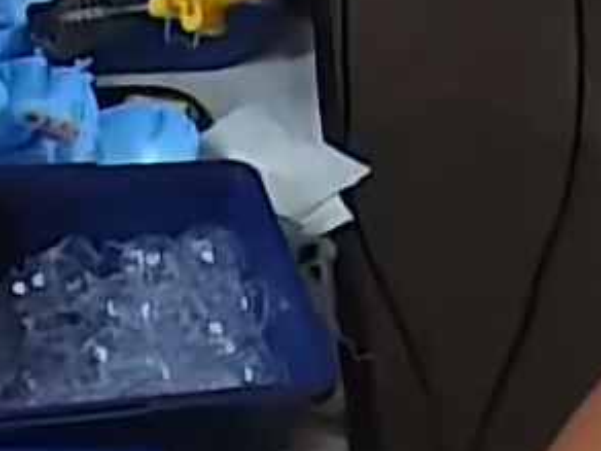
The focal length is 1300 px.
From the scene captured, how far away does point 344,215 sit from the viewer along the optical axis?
0.58 m

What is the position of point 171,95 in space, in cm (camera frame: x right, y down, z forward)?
(-6.8, -6.8, 67.9)

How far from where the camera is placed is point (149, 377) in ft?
1.49

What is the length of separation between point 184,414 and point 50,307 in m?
0.11

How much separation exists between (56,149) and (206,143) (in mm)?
74

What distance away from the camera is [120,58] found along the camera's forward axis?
0.70 meters

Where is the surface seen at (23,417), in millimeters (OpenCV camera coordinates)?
(-87, 60, 410)

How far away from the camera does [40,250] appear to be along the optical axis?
1.716 ft

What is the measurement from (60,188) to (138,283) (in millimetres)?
51

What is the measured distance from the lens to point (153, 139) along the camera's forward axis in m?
0.61

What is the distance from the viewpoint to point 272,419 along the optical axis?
43.6 cm

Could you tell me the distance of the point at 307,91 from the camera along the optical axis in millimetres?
685

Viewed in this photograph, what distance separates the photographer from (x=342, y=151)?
2.080 ft

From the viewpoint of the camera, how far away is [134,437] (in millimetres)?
416

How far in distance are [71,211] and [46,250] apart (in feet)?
0.06

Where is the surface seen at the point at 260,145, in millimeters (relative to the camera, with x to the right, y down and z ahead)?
(-20, -40, 637)
